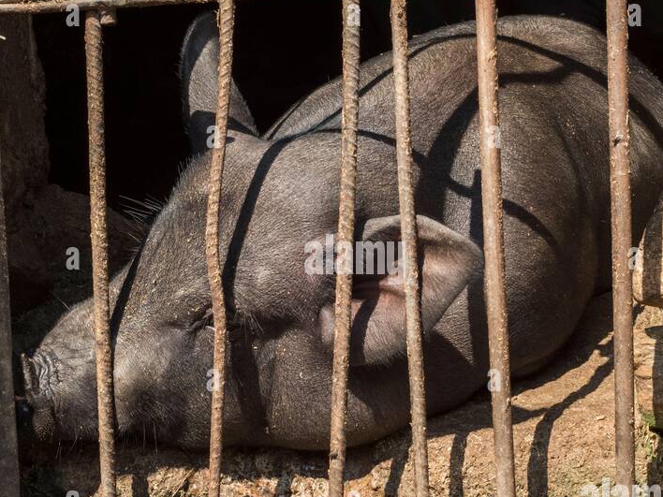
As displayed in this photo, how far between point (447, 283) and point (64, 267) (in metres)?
1.61

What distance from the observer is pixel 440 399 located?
3.96 metres

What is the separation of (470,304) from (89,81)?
1.34m

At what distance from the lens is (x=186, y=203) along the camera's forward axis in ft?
13.2

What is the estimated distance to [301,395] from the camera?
3.81 meters

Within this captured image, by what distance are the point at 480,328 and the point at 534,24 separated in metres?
1.46

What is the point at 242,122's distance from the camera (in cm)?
445

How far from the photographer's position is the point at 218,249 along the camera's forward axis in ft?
11.6

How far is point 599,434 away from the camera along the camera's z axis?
3616 millimetres

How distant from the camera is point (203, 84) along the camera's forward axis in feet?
14.8

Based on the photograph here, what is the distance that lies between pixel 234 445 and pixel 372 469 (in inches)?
16.7

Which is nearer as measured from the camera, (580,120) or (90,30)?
(90,30)

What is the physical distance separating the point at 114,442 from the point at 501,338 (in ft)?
3.56

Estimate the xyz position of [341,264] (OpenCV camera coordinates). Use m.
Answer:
(0.02, 0.04, 3.30)

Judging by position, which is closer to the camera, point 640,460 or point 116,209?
point 640,460

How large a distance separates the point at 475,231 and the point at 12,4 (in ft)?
4.91

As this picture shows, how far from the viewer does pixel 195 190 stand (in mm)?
4034

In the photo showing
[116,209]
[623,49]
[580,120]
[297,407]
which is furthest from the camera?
[116,209]

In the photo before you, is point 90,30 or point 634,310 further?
point 634,310

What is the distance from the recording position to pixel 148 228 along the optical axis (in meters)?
4.21

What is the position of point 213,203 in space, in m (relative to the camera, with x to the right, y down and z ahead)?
(-0.30, -0.11, 3.36)

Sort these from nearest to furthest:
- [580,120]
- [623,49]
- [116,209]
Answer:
[623,49]
[580,120]
[116,209]

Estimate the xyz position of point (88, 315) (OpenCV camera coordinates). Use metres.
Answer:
(-0.72, 0.20, 3.93)
